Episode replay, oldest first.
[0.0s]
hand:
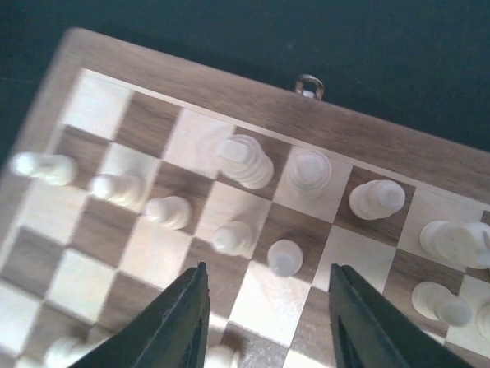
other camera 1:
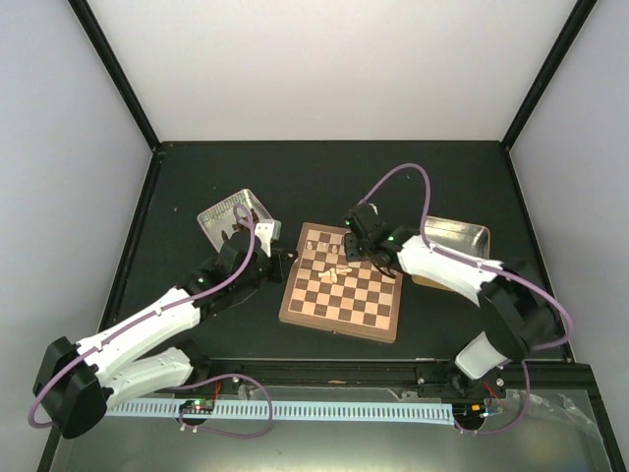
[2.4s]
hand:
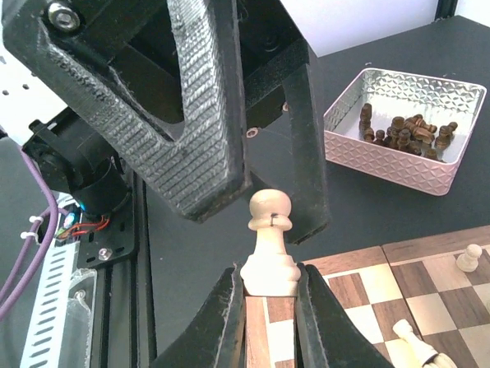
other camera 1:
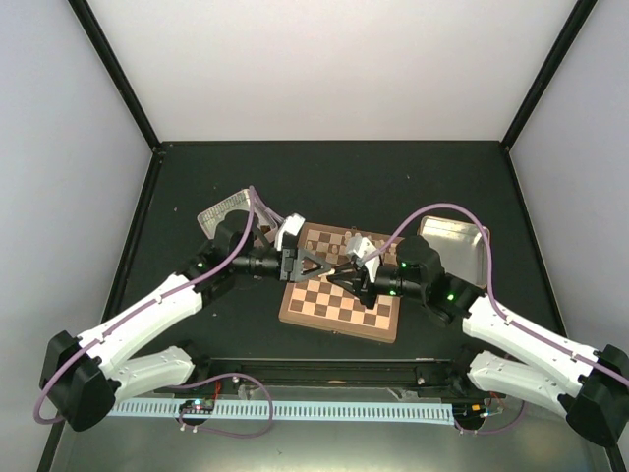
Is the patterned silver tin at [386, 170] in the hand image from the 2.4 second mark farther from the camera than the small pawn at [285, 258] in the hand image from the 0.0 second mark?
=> yes
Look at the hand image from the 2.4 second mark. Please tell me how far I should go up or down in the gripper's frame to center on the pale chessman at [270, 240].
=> 0.019 meters up
